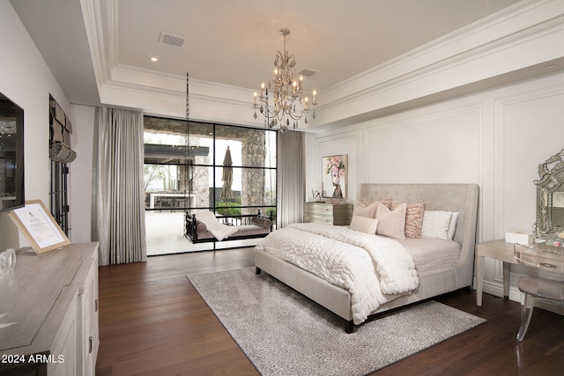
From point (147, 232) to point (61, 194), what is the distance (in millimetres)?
1599

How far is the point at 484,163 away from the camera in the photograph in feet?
11.7

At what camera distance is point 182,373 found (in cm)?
203

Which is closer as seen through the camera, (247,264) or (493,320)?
(493,320)

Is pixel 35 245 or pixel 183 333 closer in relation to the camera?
pixel 35 245

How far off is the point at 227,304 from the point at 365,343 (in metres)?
1.49

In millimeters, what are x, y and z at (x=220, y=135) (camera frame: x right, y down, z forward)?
(-1245, -1075, 5891)

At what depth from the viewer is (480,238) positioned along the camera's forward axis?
3.60 meters

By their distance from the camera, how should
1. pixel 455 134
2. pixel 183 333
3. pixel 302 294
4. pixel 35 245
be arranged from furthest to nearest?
1. pixel 455 134
2. pixel 302 294
3. pixel 183 333
4. pixel 35 245

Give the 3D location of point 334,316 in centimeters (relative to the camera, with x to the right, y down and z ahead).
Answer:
(52, 127, 286)

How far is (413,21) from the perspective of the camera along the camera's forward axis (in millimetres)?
3146

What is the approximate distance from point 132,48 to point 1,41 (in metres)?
2.14

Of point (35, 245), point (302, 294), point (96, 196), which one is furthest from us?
point (96, 196)

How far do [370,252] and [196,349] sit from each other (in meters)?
1.74

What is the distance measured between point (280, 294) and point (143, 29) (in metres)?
3.46

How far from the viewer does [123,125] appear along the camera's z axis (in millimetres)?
4836

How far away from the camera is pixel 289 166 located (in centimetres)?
643

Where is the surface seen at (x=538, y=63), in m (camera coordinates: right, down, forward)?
(2.49, -1.21, 2.82)

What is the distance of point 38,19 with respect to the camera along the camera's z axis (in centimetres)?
221

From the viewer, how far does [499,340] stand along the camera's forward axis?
2.45 m

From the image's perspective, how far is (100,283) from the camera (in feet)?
12.5

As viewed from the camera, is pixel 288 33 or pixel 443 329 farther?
pixel 288 33

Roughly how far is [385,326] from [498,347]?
0.86m
